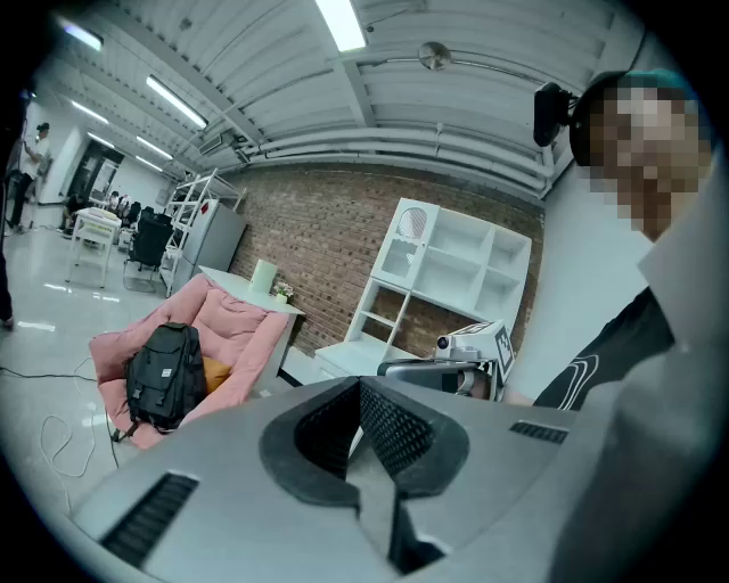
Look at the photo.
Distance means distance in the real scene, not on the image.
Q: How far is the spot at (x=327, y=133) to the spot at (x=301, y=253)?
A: approximately 1.365 meters
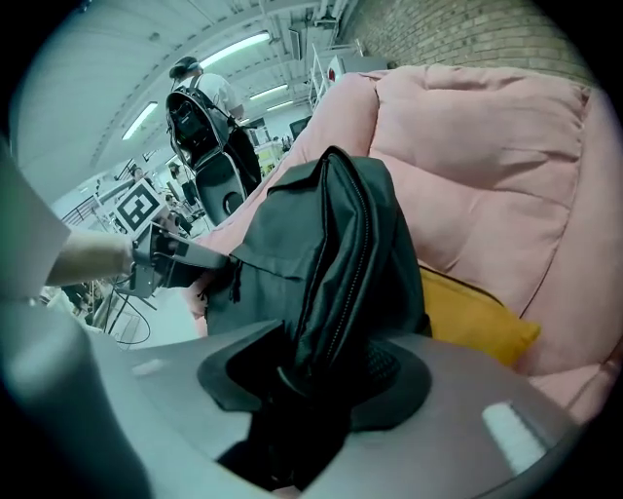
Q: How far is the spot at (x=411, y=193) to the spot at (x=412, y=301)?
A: approximately 0.198 meters
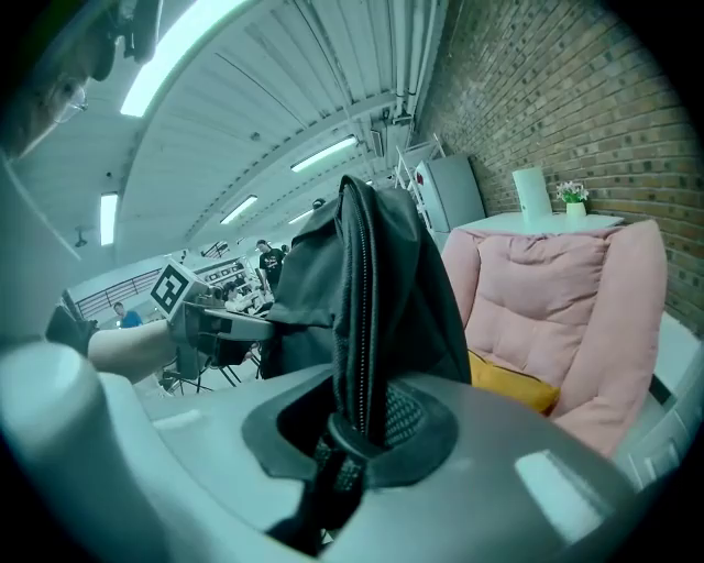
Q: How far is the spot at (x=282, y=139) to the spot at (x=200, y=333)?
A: approximately 3.125 meters
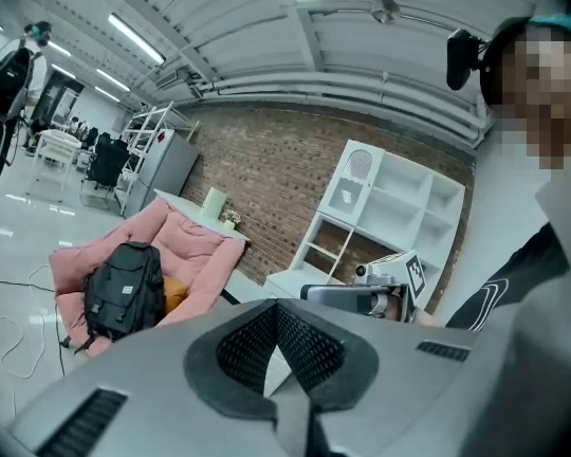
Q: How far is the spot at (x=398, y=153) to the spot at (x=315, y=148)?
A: approximately 0.847 meters
